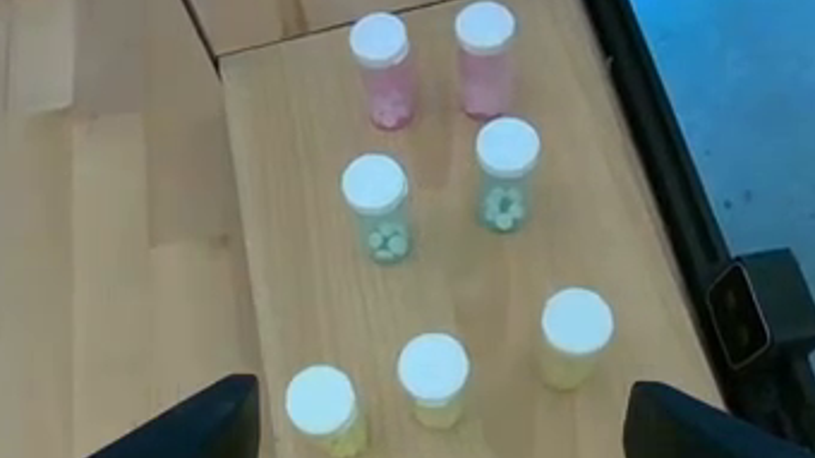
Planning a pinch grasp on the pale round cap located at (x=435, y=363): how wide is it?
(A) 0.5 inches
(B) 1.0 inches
(B) 1.0 inches

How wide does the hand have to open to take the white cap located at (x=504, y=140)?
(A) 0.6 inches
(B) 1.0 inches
(B) 1.0 inches

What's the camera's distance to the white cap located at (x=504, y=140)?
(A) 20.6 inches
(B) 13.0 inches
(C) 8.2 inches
(B) 13.0 inches

